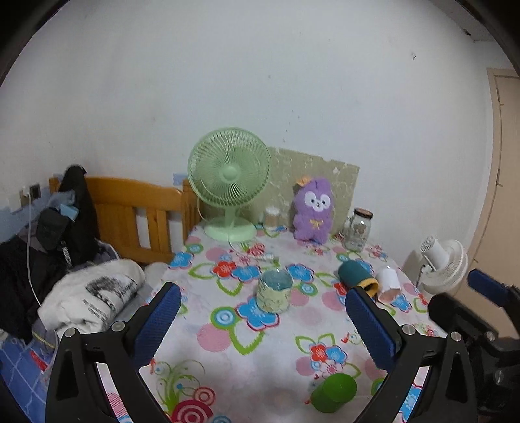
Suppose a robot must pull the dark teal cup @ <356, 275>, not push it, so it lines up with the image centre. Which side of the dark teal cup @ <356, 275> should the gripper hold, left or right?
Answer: Left
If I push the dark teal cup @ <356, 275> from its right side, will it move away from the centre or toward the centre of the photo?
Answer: Toward the centre
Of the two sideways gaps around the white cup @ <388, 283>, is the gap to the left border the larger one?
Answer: Yes
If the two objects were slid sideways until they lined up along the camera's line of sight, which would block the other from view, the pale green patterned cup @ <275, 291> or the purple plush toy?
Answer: The pale green patterned cup
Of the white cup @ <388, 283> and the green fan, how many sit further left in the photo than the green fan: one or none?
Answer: None
